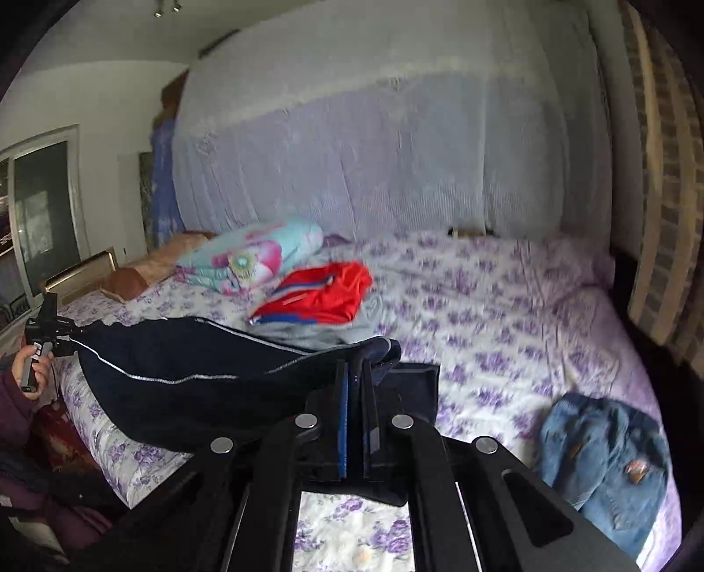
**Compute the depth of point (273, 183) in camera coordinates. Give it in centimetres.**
102.3cm

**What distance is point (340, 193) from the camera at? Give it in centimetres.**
94.0cm

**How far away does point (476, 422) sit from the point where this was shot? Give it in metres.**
0.302m

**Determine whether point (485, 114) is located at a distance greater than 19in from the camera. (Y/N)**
Y

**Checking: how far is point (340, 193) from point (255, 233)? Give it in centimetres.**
34.9cm

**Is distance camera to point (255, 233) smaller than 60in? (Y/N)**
Y

